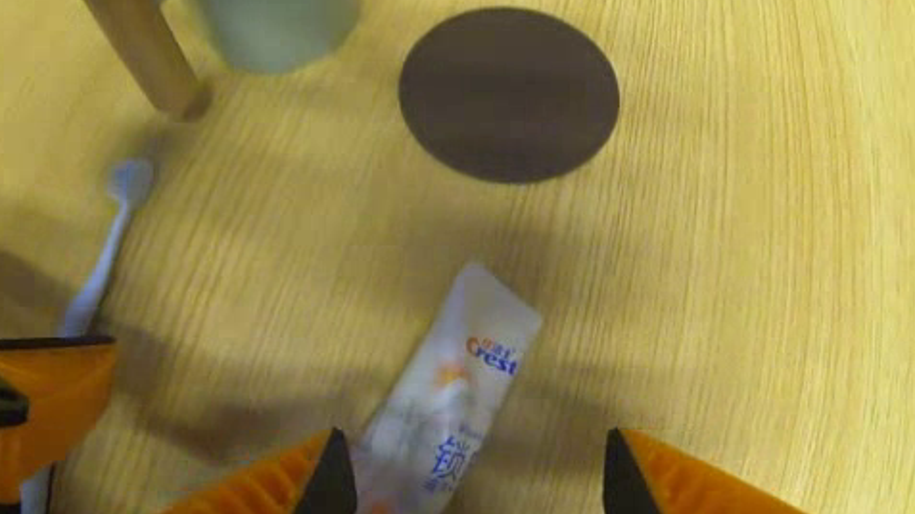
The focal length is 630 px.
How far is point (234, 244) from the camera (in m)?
0.214
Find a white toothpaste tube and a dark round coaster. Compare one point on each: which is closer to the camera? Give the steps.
White toothpaste tube: pixel (426, 434), depth ≈ 17.6 cm
Dark round coaster: pixel (503, 85), depth ≈ 23.8 cm
Comparison: 17.6 < 23.8
Closer: white toothpaste tube
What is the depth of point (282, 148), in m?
0.230
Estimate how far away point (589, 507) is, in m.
0.174
